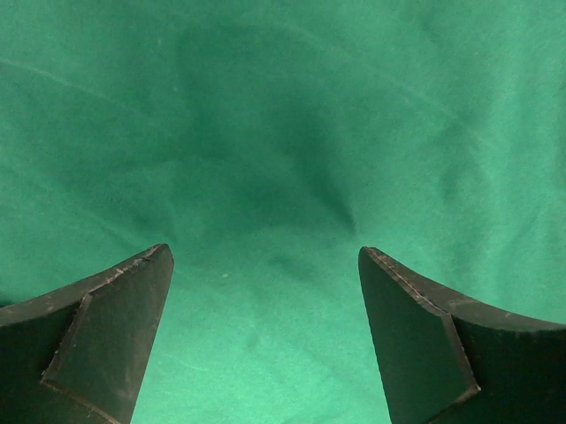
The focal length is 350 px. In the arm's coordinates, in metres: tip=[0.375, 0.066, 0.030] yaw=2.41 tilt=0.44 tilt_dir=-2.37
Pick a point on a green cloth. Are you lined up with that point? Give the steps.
Green cloth: at (268, 139)
Where the gripper would land: (264, 236)
Offset right in the image ≈ 0.003 m
Offset up in the image ≈ 0.047 m
Image right, in the arm's axes = (cos(yaw), sin(yaw)) = (cos(2.41), sin(2.41)) = (-0.744, 0.668)
Image up, in the arm's axes = (-sin(yaw), cos(yaw)) = (-0.668, -0.744)
Move = offset right × image right + offset up × image up = 0.003 × (-0.744, 0.668) + 0.047 × (-0.668, -0.744) = (-0.034, -0.033) m
Target = tip + move = (0.375, 0.066) + (-0.034, -0.033) = (0.341, 0.033) m
Distance to move = √((-0.034)² + (-0.033)²) = 0.047 m
Lined up (within 0.02 m)? 0.047 ≥ 0.02, so no
